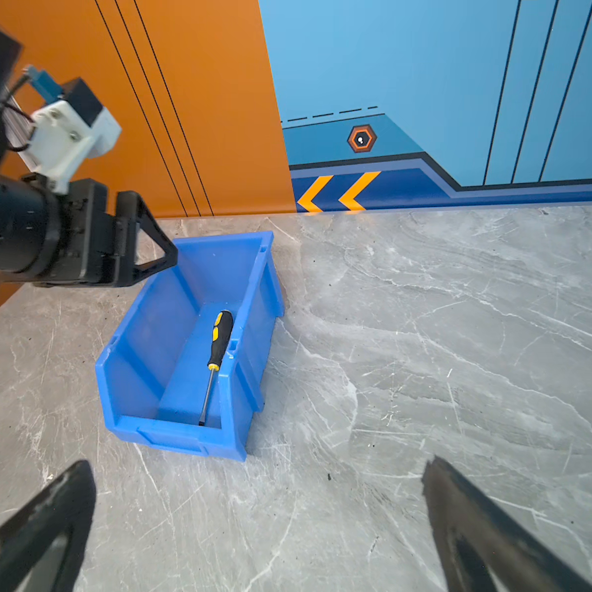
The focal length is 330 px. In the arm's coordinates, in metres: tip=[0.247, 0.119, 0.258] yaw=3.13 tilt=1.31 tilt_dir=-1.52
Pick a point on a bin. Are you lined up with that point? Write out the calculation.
Bin: pixel (153, 373)
Spot straight below the gripper: below the picture
Offset right in the picture ≈ -0.187 m
Offset up in the picture ≈ 0.205 m
Picture right, in the arm's axes = (cos(yaw), sin(yaw)) = (cos(3.13), sin(3.13)) = (-1.000, 0.012)
Picture up, in the arm's axes = (-sin(yaw), cos(yaw)) = (-0.012, -1.000)
Move = offset right × picture right + offset up × picture up = -0.187 × (-1.000, 0.012) + 0.205 × (-0.012, -1.000) = (0.185, -0.207) m
Target = tip + move = (0.247, 0.119) + (0.185, -0.207) = (0.432, -0.088) m
Distance to move = √(0.185² + (-0.207)²) = 0.278 m
Lined up (within 0.02 m)? 0.278 ≥ 0.02, so no
